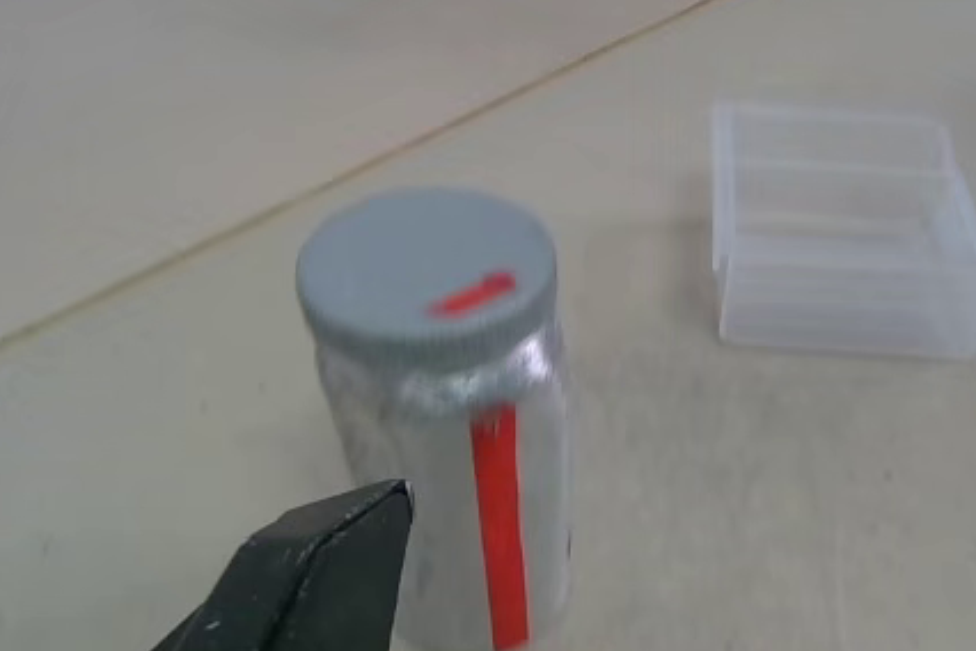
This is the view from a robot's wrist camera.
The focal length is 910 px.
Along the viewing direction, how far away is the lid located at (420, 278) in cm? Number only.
16.3
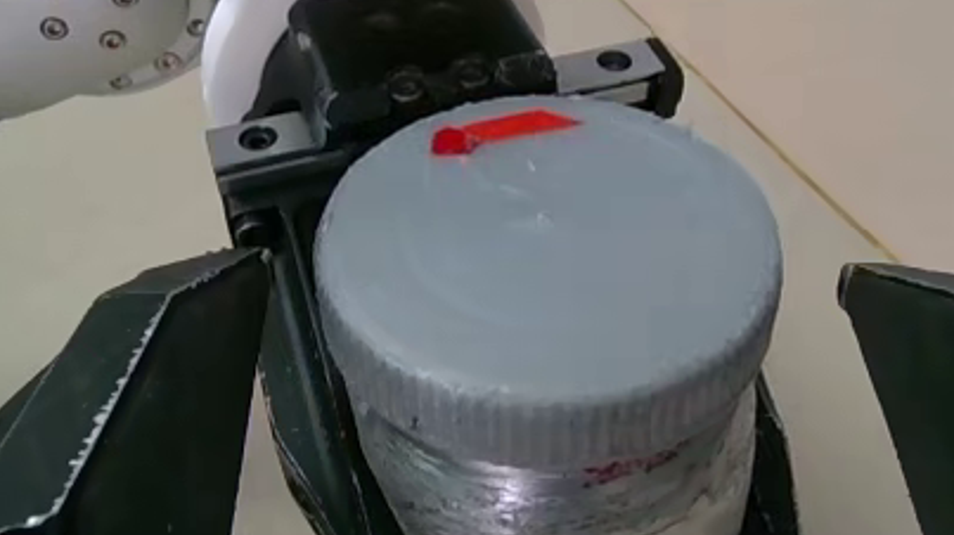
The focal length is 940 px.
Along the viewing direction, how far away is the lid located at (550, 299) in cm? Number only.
8.9
